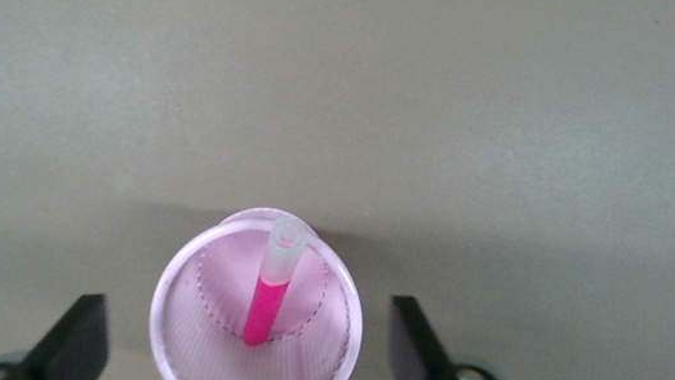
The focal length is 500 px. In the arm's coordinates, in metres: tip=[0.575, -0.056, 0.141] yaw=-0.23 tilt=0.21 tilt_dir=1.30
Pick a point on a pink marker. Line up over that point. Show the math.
Pink marker: pixel (266, 308)
Spot straight below the gripper: (257, 293)
Gap right in the picture ≈ 0.004 m
Gap up in the picture ≈ -0.009 m
Picture right, in the arm's axes = (cos(yaw), sin(yaw)) = (cos(-0.23), sin(-0.23)) = (0.974, -0.228)
Picture up, in the arm's axes = (-sin(yaw), cos(yaw)) = (0.228, 0.974)
Move = gap right × picture right + gap up × picture up = 0.004 × (0.974, -0.228) + (-0.009) × (0.228, 0.974) = (0.002, -0.010) m
Target = tip + move = (0.575, -0.056) + (0.002, -0.010) = (0.577, -0.066) m
Length of the move = √(0.002² + (-0.010)²) = 0.010 m
Already lined up (within 0.02 m)? 0.010 < 0.02, so yes
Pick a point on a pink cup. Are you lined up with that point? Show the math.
Pink cup: pixel (186, 367)
Spot straight below the gripper: (257, 293)
Gap right in the picture ≈ -0.032 m
Gap up in the picture ≈ -0.033 m
Picture right, in the arm's axes = (cos(yaw), sin(yaw)) = (cos(-0.23), sin(-0.23)) = (0.974, -0.228)
Picture up, in the arm's axes = (-sin(yaw), cos(yaw)) = (0.228, 0.974)
Move = gap right × picture right + gap up × picture up = -0.032 × (0.974, -0.228) + (-0.033) × (0.228, 0.974) = (-0.039, -0.025) m
Target = tip + move = (0.575, -0.056) + (-0.039, -0.025) = (0.536, -0.081) m
Length of the move = √((-0.039)² + (-0.025)²) = 0.046 m
Lined up (within 0.02 m)? 0.046 ≥ 0.02, so no
